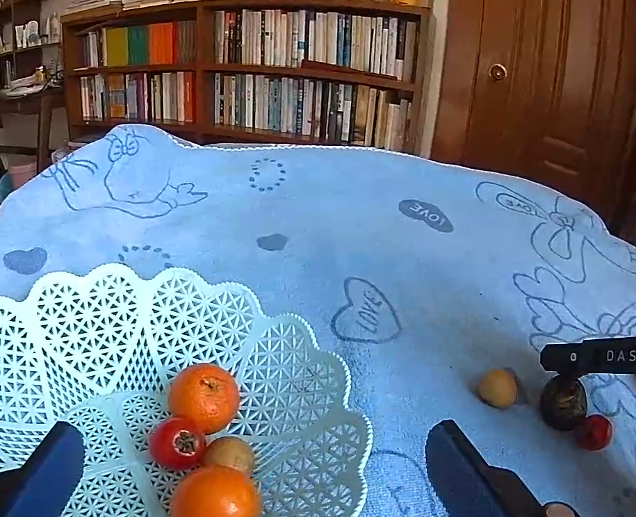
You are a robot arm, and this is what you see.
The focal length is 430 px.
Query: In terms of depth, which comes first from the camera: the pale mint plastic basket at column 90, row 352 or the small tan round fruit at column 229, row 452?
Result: small tan round fruit
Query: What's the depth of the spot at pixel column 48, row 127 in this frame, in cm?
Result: 171.9
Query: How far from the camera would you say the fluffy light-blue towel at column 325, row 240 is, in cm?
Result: 42.7
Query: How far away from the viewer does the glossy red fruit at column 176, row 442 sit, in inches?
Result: 6.9
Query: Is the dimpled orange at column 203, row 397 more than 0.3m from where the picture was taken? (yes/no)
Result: no
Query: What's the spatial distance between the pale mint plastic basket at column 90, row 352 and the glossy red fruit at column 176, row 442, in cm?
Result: 9.4
